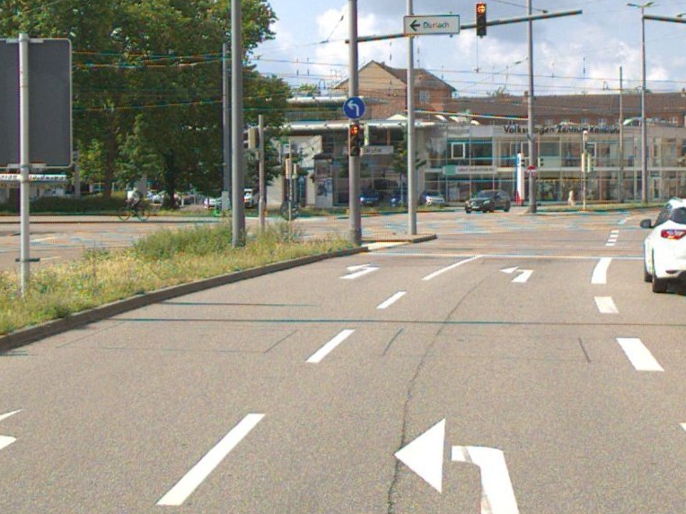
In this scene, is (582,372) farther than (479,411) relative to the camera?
Yes

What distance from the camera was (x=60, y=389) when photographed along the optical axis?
36.4ft

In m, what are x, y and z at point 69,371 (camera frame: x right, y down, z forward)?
(-2.26, 0.91, 12.11)

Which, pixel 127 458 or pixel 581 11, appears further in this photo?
pixel 581 11

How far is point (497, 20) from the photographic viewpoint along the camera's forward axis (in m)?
38.2

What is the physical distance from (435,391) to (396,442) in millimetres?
2214

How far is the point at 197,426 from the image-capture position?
952 centimetres

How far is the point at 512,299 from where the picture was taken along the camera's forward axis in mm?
20002

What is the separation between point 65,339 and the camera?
14.5 meters

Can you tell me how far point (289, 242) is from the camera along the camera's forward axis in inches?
1250

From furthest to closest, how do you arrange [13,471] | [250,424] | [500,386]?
[500,386]
[250,424]
[13,471]

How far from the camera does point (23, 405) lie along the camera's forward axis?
1031 centimetres

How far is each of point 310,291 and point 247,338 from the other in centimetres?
658

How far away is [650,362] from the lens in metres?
13.0

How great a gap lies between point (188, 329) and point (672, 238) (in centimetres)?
920

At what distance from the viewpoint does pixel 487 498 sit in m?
7.29

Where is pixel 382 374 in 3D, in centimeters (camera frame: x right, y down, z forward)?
(33, 93, 1218)

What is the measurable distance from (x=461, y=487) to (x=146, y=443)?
85.3 inches

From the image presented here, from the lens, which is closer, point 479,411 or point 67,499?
point 67,499

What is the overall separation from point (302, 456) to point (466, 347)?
595 cm

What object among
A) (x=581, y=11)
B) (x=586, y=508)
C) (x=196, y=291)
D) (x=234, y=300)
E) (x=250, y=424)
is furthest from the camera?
(x=581, y=11)

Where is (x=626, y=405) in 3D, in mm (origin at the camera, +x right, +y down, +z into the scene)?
(2072, 1033, 10614)

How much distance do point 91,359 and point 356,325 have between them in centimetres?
403
